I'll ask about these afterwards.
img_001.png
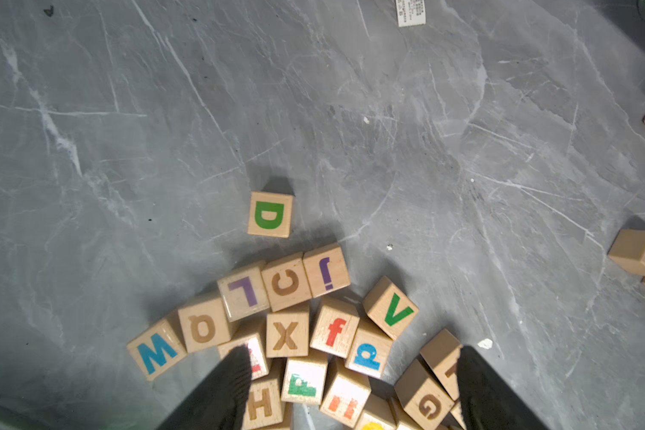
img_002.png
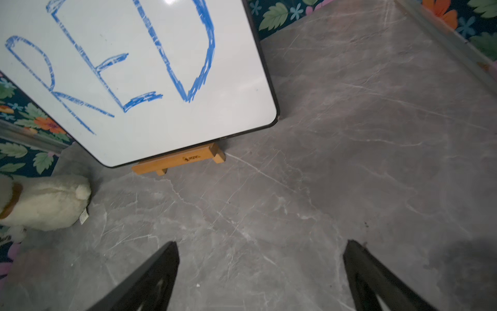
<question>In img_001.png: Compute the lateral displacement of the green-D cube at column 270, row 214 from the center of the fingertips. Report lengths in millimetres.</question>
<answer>Just about 63 mm left.</answer>
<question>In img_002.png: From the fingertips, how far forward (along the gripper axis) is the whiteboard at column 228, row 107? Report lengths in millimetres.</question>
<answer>200 mm.</answer>
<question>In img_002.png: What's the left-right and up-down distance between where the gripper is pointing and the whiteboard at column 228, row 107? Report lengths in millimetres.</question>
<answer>Correction is 44 mm left and 26 mm up.</answer>
